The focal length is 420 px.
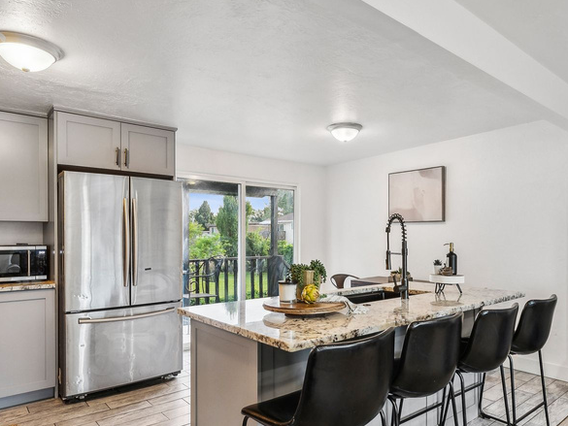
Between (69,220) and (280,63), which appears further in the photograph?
(69,220)

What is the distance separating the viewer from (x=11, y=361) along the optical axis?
11.5ft

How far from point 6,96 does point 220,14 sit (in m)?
2.22

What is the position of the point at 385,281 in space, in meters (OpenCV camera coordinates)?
(1.03, 0.69, 4.05)

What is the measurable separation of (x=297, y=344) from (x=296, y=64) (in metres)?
1.89

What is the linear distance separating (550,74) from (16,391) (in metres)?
4.62

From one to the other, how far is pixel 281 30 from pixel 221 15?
0.32 metres

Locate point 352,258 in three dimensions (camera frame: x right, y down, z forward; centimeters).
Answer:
(99, 64, 573)

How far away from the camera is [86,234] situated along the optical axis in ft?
12.2

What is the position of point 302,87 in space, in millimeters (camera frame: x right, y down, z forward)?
(157, -904, 3143)

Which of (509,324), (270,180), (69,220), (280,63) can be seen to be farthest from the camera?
(270,180)

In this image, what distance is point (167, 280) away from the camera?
404cm

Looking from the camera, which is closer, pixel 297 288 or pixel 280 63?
pixel 297 288

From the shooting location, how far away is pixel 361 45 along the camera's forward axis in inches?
96.1

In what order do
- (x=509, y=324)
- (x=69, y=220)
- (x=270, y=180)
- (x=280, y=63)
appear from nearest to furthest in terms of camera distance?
(x=509, y=324) < (x=280, y=63) < (x=69, y=220) < (x=270, y=180)

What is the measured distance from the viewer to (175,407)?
132 inches

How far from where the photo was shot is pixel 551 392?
10.6 ft

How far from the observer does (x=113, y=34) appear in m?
2.46

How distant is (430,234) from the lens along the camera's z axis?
4.73 meters

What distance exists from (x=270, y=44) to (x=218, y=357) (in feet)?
5.69

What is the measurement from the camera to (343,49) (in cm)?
252

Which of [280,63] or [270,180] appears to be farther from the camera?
[270,180]

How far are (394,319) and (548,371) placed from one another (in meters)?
2.76
